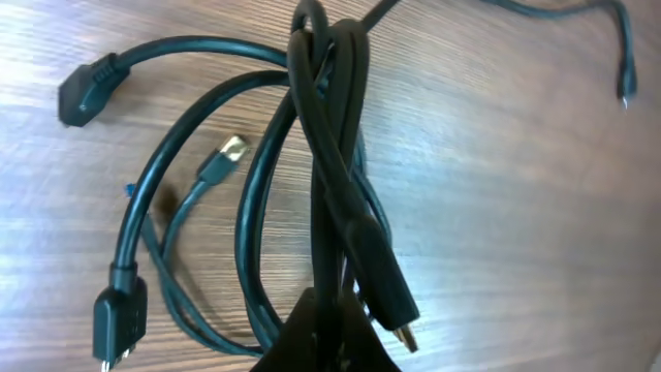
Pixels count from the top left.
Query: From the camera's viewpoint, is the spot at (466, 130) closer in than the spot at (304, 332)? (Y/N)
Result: N
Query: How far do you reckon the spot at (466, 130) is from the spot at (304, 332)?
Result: 0.236 m
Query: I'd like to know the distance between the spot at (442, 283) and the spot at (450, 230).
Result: 0.056 m
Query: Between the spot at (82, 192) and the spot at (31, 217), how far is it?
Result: 0.026 m
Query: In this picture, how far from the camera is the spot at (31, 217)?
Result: 0.171 m
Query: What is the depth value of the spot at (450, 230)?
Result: 0.294 m
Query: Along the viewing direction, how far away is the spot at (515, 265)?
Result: 0.349 m
